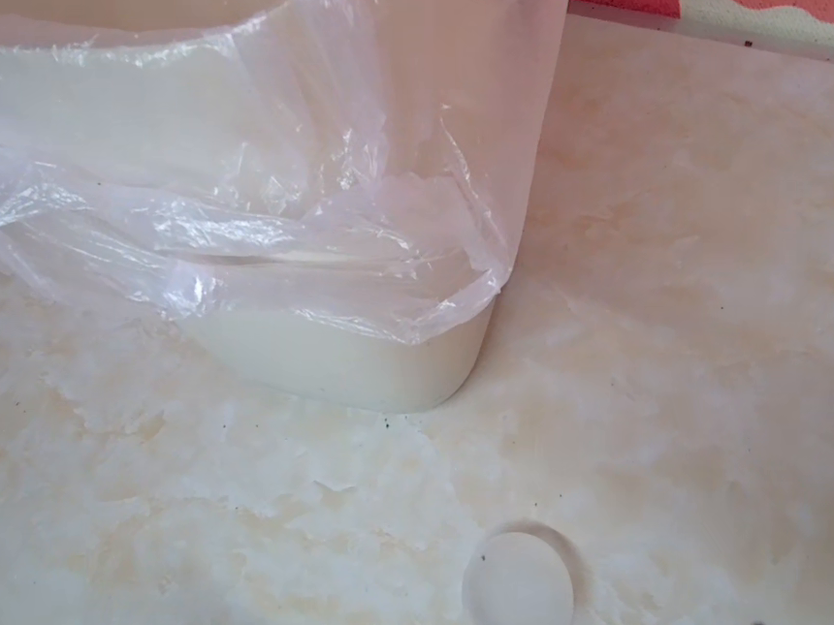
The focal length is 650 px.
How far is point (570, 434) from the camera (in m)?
0.367
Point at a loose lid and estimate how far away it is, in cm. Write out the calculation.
Pixel: (518, 602)
Edges: (463, 595), (574, 595)
Size in pixels = 574 - 463 = 111 px
Physical size ≈ 5.6 cm
Distance = focal length × physical size / size in pixels = 650 × 5.6 / 111 = 32.8 cm
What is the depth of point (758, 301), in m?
0.383
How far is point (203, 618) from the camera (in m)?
0.360
